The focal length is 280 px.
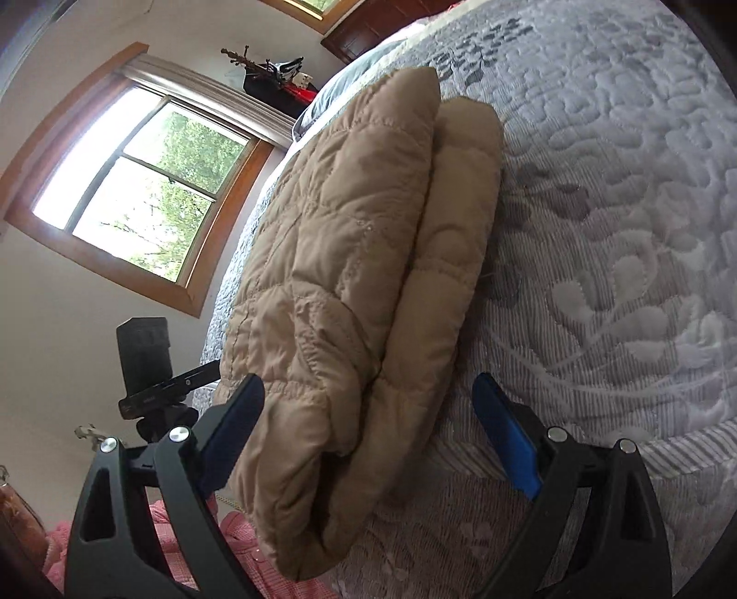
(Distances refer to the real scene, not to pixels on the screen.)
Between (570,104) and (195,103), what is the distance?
2.424 meters

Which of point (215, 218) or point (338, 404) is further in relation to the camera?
point (215, 218)

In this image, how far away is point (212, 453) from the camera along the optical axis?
69 millimetres

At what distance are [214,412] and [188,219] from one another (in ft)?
6.277

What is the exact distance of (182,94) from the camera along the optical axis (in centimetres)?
133.8

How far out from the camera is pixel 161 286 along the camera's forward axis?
1.295 meters

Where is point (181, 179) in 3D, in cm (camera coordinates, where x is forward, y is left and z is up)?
(149.8, 128.2, 84.4)

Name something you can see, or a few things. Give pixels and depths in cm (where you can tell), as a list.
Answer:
- stand (148, 360): 25.4 cm
- bedspread (622, 231)
- window (138, 184)
- folded garment (350, 258)

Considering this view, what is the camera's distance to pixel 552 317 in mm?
108

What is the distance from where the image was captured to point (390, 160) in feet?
0.399

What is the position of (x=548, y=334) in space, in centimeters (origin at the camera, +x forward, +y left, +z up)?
(10.8, -8.1, -1.4)

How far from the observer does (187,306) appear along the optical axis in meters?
1.379

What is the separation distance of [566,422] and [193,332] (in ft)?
5.500

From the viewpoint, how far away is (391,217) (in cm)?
12.2

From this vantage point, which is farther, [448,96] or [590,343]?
[448,96]

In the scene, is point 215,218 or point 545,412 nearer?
point 545,412

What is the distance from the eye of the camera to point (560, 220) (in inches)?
4.57

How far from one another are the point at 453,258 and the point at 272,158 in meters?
2.213
